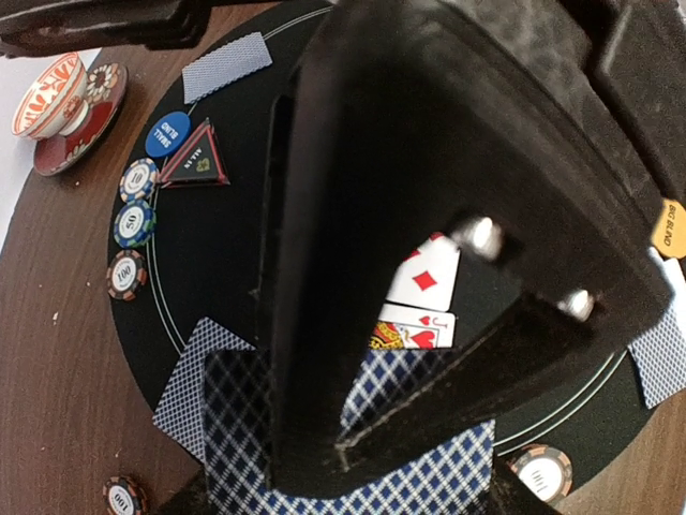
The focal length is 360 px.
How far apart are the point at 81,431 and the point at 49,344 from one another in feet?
0.294

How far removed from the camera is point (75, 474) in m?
0.209

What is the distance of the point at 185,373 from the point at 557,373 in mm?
222

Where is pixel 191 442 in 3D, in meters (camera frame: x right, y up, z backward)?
(-0.105, -0.113, -0.201)

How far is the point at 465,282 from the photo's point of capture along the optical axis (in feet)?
0.667

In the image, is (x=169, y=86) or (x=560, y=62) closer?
(x=560, y=62)

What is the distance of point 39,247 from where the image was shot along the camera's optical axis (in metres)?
0.282

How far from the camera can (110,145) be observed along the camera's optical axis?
0.297 m

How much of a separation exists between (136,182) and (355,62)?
29.6 cm

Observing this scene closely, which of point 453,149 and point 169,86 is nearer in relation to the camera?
point 453,149

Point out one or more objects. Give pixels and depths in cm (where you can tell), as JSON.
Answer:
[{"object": "face-up cards", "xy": [428, 281], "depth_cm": 20.6}, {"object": "round black mat", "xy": [226, 269], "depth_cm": 23.1}, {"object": "deck", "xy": [375, 484], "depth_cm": 6.6}, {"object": "orange disc", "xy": [670, 227]}]

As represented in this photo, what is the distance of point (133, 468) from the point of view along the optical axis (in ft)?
0.671

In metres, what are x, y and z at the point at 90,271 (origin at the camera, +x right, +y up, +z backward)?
(-0.228, -0.003, -0.257)

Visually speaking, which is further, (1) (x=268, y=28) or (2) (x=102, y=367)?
(1) (x=268, y=28)

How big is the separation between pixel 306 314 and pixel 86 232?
0.335m

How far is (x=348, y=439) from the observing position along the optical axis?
0.066 metres

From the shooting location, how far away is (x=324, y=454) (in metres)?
0.060

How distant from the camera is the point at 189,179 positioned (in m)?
0.251
